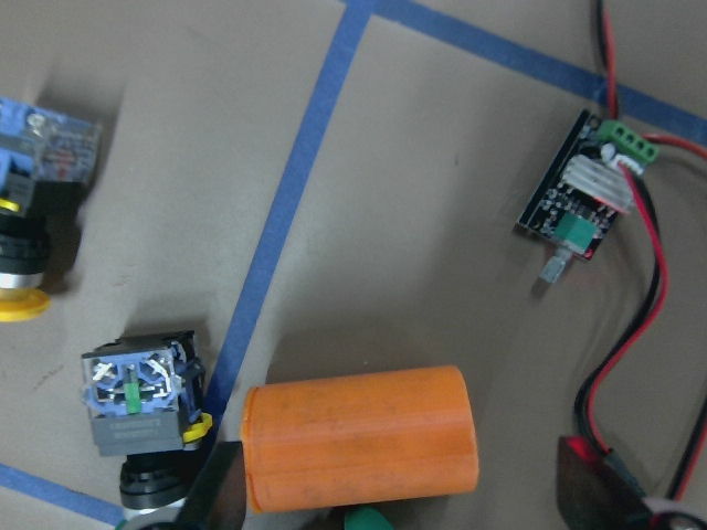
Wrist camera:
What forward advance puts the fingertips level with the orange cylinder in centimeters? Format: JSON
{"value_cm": 1.4}
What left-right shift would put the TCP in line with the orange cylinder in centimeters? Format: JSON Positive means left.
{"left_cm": 0.7}
